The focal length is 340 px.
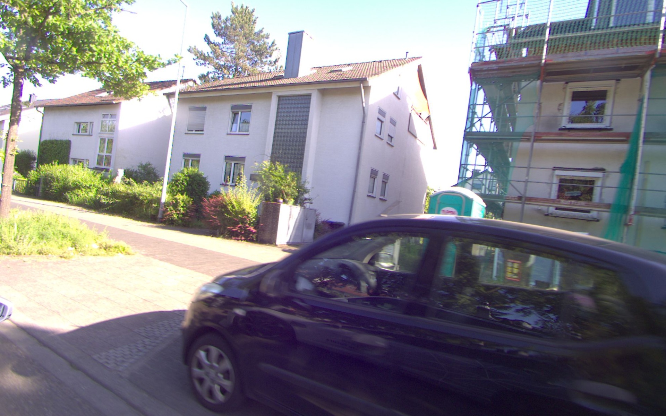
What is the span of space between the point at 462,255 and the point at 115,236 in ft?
32.8

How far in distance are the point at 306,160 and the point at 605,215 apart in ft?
37.4

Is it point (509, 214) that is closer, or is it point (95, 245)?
point (95, 245)

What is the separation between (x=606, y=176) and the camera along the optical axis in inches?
418

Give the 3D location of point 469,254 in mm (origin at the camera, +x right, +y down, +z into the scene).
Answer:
(794, 213, 2007)

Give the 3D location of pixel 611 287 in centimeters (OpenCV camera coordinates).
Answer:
(134, 33, 166)

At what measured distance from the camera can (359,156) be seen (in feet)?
49.3

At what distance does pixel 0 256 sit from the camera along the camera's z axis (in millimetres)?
5873

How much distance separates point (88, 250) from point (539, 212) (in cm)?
1275

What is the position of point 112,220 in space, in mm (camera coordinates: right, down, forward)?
(-8480, 112, 13076)

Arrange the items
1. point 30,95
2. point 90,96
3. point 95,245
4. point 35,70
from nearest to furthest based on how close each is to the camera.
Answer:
point 95,245 → point 35,70 → point 90,96 → point 30,95

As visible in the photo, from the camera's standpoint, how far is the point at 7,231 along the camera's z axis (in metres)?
6.28

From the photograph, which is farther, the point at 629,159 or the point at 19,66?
the point at 629,159

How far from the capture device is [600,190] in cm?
1068

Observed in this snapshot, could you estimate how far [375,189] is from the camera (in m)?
16.8

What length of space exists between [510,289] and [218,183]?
19.0 meters

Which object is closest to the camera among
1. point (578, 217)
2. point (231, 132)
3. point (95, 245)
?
point (95, 245)

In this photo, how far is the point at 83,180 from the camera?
17.6 metres

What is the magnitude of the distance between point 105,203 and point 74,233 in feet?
34.2

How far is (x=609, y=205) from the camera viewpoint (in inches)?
386

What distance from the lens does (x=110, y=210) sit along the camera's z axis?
15898mm

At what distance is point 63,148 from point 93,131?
3876 mm
